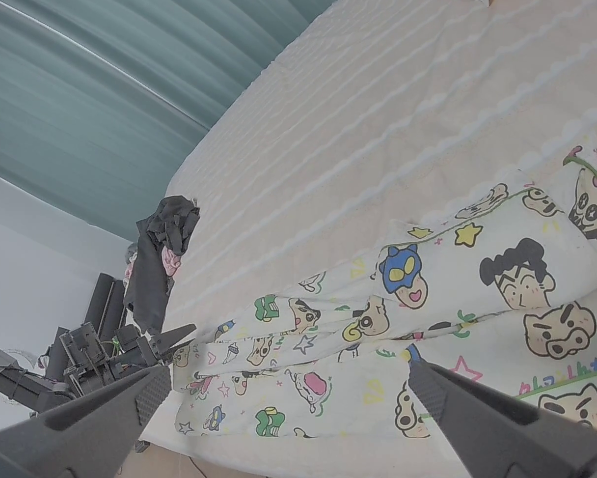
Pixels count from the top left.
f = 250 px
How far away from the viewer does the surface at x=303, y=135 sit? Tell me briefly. Looks like 0.504 m.
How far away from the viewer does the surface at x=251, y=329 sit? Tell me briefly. Looks like 0.330 m.
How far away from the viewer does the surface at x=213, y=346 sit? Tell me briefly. Looks like 0.371 m.
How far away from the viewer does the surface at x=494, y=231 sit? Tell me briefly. Looks like 0.155 m.
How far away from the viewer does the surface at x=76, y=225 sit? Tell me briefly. Looks like 2.037 m.
